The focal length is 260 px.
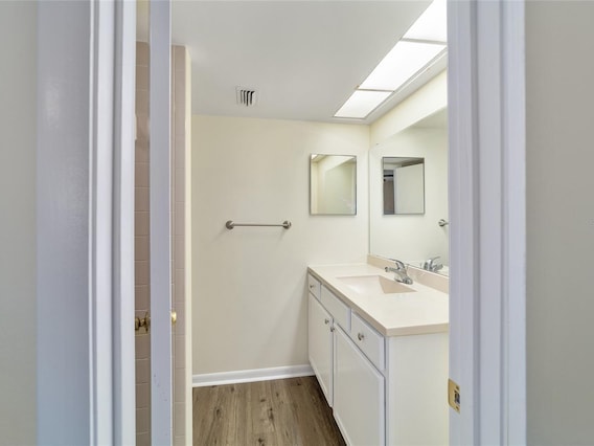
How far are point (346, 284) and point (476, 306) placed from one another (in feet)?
4.45

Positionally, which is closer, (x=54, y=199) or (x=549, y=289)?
(x=54, y=199)

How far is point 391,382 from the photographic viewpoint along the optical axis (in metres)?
1.03

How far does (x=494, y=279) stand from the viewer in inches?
18.6

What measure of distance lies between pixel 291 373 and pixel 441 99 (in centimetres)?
224

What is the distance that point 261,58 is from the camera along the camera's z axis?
1341 mm

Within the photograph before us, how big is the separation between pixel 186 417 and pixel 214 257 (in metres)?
1.04

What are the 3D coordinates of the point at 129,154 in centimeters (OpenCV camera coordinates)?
(-26, -11, 40)

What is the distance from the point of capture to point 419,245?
5.69 feet

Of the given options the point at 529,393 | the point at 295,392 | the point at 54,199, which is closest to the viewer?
the point at 54,199

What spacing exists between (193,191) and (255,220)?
20.8 inches

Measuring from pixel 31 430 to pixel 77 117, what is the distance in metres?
0.43

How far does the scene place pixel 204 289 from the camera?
205cm

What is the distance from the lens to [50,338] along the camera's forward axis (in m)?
0.34

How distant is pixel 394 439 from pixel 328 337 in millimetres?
680

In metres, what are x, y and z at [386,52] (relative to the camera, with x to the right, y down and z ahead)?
(0.45, -0.85, 1.31)

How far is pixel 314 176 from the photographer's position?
7.24 ft

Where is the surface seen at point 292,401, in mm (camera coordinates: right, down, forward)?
(-35, 1289, 1869)

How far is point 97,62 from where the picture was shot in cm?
35

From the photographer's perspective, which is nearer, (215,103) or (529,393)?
(529,393)

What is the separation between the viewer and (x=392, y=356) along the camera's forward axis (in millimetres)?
1030

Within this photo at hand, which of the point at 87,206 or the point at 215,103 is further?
the point at 215,103

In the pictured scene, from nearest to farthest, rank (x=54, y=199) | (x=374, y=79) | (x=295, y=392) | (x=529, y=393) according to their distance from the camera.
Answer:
(x=54, y=199) < (x=529, y=393) < (x=374, y=79) < (x=295, y=392)
